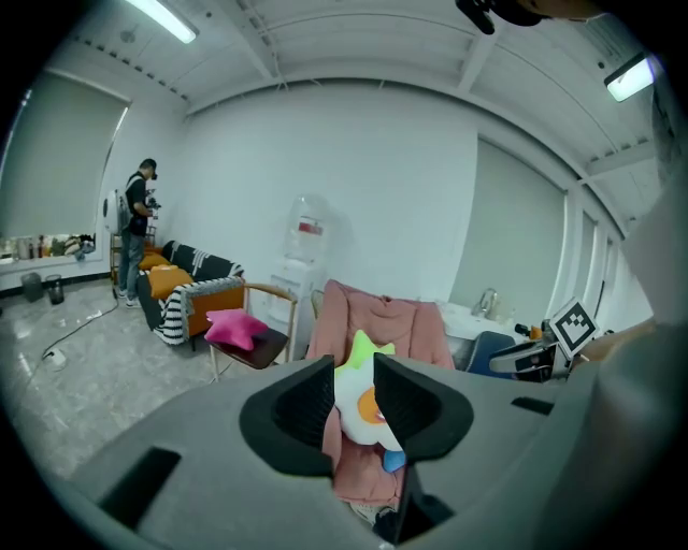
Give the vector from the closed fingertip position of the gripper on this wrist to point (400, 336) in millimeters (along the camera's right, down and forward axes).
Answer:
(246, 263, 658)

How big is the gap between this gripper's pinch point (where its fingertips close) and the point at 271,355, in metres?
0.853

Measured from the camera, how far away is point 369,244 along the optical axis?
1.210 meters

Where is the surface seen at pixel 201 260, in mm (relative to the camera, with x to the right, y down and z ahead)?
(-1636, -152, 1413)

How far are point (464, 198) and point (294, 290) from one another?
57.92 inches

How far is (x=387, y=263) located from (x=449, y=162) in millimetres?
997

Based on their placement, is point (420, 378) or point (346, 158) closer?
point (420, 378)

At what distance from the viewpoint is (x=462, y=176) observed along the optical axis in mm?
1038

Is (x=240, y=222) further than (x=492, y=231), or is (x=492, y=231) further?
(x=240, y=222)

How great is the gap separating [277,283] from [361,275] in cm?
61.9

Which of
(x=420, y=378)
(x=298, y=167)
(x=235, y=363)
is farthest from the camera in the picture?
(x=298, y=167)

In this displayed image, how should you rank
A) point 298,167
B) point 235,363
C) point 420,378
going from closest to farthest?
point 420,378 → point 235,363 → point 298,167

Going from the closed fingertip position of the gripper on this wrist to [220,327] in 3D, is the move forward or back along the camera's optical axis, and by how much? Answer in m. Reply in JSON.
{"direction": "forward", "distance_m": 0.526}

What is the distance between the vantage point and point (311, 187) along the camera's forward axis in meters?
1.224

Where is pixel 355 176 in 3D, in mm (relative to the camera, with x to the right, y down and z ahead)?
(41, -773, 1164)

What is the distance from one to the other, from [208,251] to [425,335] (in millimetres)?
2171

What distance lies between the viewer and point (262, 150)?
4.079 ft

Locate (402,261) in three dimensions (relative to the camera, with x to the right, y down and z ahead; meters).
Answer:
(0.397, -0.096, 1.188)

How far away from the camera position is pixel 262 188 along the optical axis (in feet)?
4.219

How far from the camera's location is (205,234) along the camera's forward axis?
1.445 m

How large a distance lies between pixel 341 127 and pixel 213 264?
5.946ft

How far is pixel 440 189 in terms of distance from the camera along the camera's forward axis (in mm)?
1082

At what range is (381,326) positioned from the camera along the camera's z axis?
0.753m

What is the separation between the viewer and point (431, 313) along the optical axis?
0.800 meters

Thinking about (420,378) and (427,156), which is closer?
(420,378)

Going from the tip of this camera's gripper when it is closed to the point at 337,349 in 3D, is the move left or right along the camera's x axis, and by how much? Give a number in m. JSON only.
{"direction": "left", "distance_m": 0.061}

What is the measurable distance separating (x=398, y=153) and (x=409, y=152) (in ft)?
0.293
